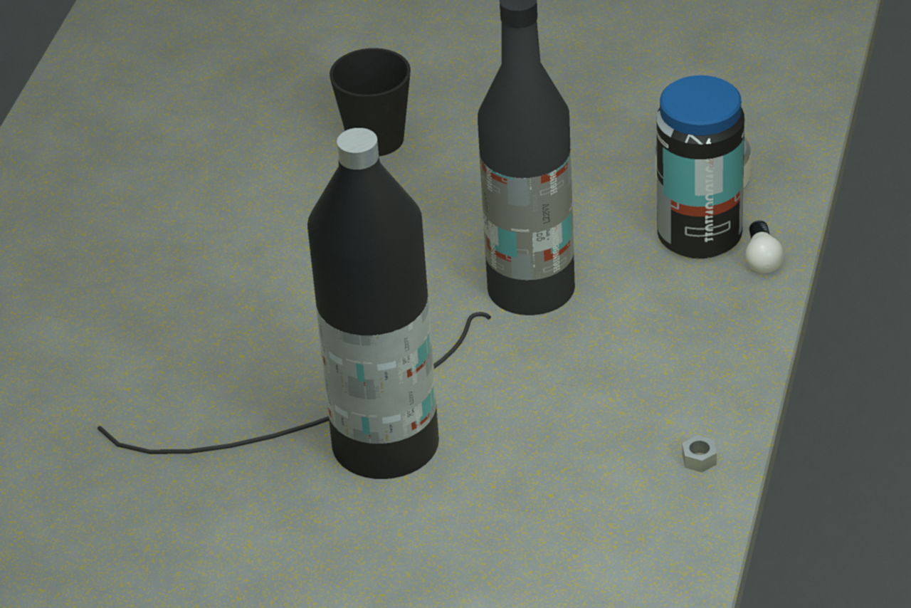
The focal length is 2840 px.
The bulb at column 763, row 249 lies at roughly 2.43 m from the camera.
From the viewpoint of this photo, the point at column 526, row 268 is 2.39 m away.
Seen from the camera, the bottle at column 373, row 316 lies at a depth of 2.17 m.
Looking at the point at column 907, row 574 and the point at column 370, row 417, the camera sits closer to the point at column 370, row 417.
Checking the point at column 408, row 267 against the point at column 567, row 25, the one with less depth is the point at column 408, row 267.
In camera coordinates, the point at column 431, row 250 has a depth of 2.50 m.
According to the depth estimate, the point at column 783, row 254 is 2.44 m from the camera.
